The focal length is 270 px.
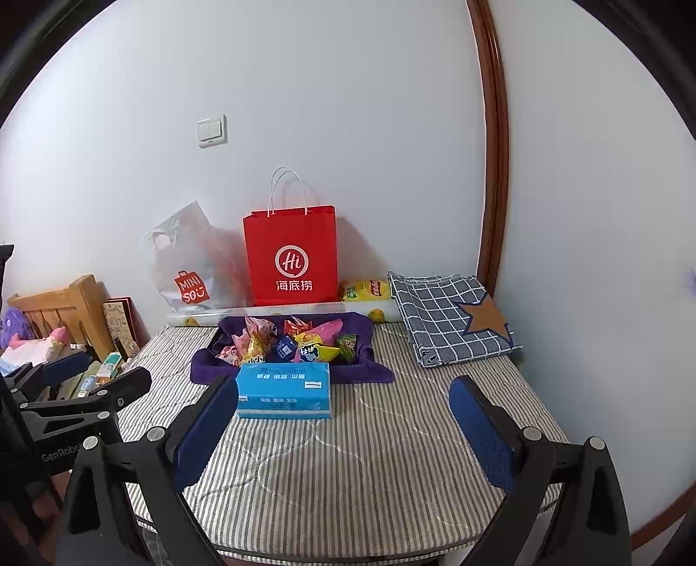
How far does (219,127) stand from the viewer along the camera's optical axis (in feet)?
1.84

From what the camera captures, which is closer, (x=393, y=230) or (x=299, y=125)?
(x=299, y=125)

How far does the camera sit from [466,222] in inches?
28.38

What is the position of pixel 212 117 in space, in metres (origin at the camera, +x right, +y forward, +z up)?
(-0.365, 0.545, 0.515)

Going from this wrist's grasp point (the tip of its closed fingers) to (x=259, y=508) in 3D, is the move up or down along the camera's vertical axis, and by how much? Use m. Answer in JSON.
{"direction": "down", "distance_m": 0.223}

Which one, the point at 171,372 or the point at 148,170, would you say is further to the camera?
the point at 148,170

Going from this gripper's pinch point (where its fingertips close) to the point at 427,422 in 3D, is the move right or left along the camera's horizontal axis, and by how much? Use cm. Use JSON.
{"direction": "right", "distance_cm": 13.3}

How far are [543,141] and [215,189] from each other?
2.839ft

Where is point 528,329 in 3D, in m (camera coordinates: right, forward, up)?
(0.484, 0.581, -0.069)

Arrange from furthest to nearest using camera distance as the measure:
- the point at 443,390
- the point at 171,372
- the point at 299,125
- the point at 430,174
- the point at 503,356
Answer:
the point at 430,174 → the point at 299,125 → the point at 503,356 → the point at 171,372 → the point at 443,390

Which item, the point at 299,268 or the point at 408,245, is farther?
the point at 408,245

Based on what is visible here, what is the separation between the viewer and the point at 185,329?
64.5 centimetres

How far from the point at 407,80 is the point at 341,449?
2.794 feet

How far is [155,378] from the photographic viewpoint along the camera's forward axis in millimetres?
462

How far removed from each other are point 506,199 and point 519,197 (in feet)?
0.20

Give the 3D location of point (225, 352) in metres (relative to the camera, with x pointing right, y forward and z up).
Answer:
(-0.251, 0.522, -0.106)

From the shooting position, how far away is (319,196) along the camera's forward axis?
2.232ft

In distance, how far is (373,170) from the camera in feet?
2.13

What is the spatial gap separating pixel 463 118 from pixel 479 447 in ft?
2.66

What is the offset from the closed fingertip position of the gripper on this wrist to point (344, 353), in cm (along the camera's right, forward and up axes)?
(-0.1, 36.3, -5.7)

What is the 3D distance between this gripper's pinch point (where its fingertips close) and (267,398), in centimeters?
29.0

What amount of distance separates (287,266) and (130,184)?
0.63 metres

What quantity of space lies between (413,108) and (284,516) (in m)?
0.89

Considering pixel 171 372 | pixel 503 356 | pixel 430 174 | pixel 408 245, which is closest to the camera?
pixel 171 372

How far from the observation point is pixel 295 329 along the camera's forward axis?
57.8cm

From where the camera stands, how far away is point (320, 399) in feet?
1.24

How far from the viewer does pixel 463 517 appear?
0.758 feet
